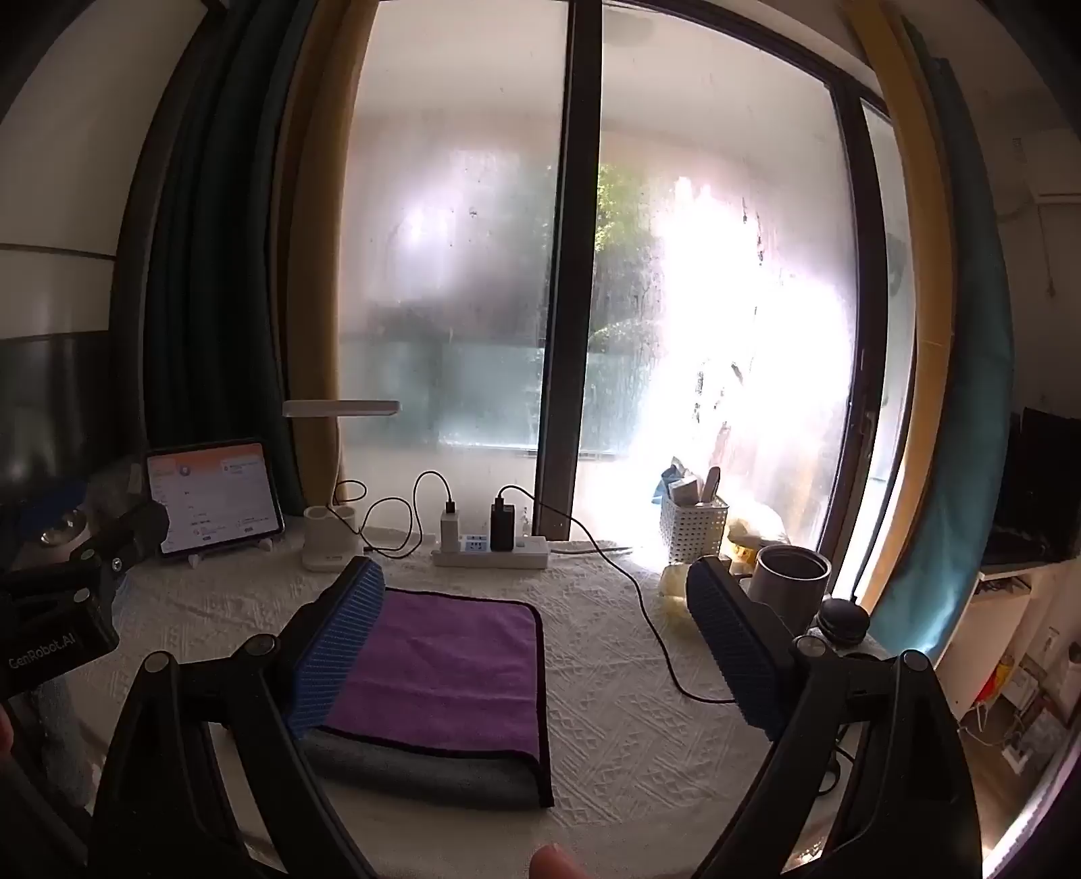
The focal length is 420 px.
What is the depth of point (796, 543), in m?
1.004
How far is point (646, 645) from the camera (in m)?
0.473
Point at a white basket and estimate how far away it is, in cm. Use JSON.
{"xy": [692, 532], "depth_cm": 64.6}
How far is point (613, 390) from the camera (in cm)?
82.9
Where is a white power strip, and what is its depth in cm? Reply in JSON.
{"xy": [531, 550], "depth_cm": 67.7}
